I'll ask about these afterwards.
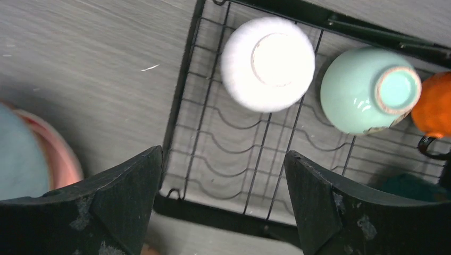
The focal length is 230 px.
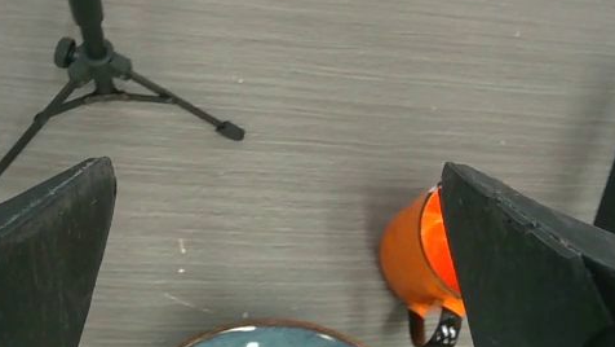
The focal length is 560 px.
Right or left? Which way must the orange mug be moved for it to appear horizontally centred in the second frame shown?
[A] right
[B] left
[B] left
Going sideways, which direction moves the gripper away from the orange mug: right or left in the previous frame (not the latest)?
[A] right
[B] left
[B] left
